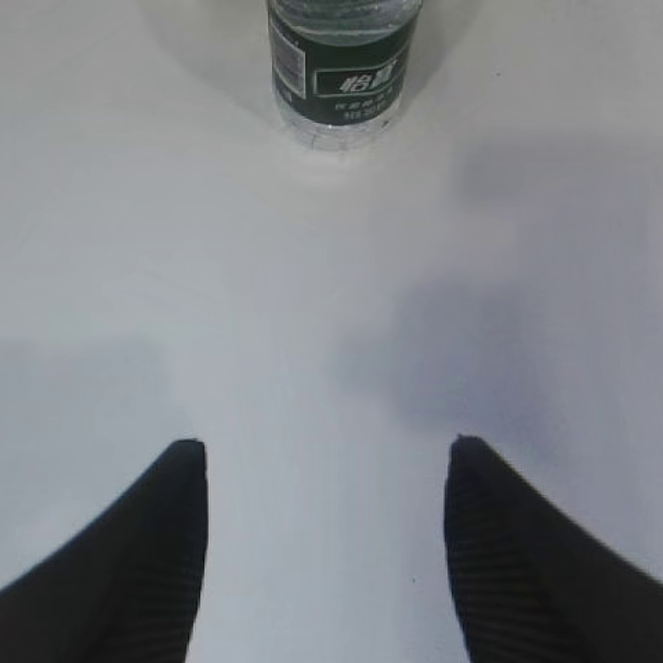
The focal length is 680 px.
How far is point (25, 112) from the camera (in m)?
0.334
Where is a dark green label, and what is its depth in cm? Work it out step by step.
Pixel: (339, 86)
Edge pixels: (274, 64), (404, 74)
Apparent span = √((404 − 274)² + (74 − 64)²) = 130 px
True span ≈ 5.5 cm
Distance from the camera = focal length × true span / apparent span = 680 × 5.5 / 130 = 28.8 cm
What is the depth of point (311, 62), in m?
0.263
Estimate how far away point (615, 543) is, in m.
0.277
